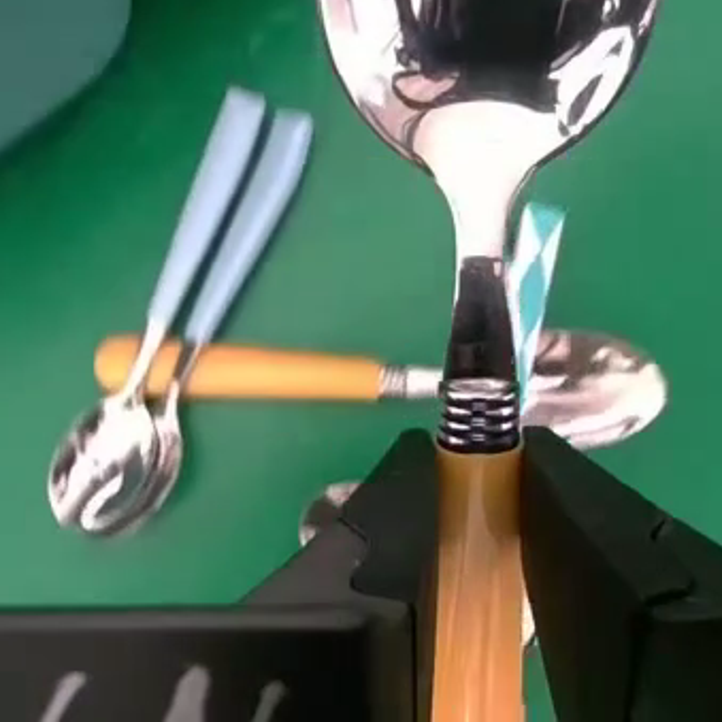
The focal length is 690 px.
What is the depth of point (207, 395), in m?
0.24
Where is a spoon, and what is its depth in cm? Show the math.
Pixel: (109, 446)
Edge pixels: (74, 523), (255, 144)
Size in the image = sqrt((255 - 74)^2 + (523 - 144)^2) = 420 px
Actual size: about 14.0 cm
Distance from the camera = focal length * actual size / size in the image = 690 * 14.0 / 420 = 23.0 cm
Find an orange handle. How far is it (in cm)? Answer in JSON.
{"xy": [478, 637], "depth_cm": 9.4}
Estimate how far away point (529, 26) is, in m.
0.10
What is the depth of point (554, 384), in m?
0.23
